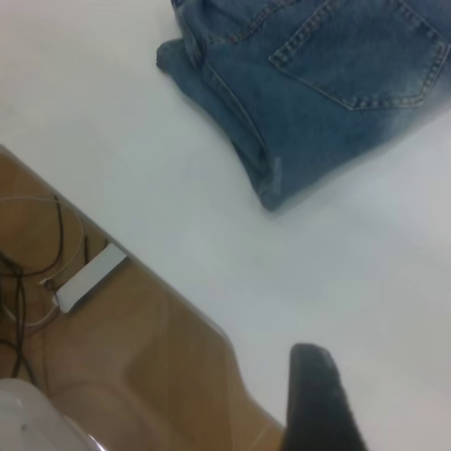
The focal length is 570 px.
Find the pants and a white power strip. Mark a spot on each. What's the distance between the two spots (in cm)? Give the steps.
Pants: at (329, 85), depth ≈ 50.1 cm
White power strip: at (89, 278), depth ≈ 155.6 cm
Gap across the image ≈ 49.1 cm
Depth gap = 155.6 - 50.1 = 105.5 cm
Straight-line distance = sqrt(gap across the image^2 + depth gap^2) = sqrt(49.1^2 + 105.5^2) = 116.4 cm
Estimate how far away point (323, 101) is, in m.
0.493
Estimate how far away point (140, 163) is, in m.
0.554
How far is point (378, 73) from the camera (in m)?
0.501
